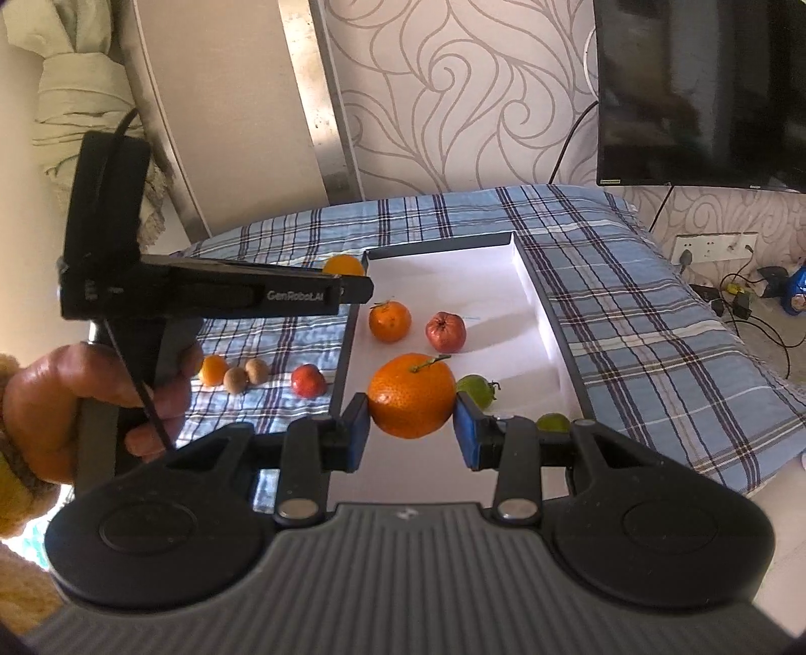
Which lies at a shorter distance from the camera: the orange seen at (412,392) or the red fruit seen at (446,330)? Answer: the orange
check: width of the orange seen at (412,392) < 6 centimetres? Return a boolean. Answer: true
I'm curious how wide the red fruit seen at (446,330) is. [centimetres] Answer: 3 centimetres
